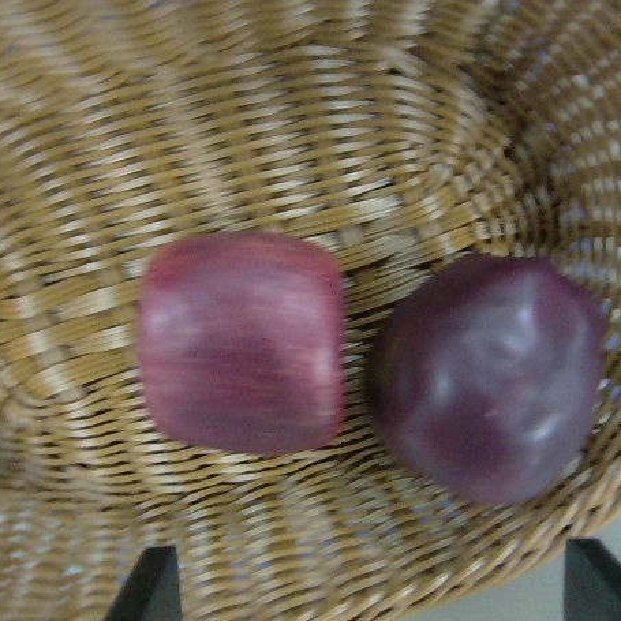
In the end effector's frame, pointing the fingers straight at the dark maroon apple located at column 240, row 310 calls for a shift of 0.036 m to the left and 0.061 m up.
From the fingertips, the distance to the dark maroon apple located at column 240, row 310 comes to 0.078 m.
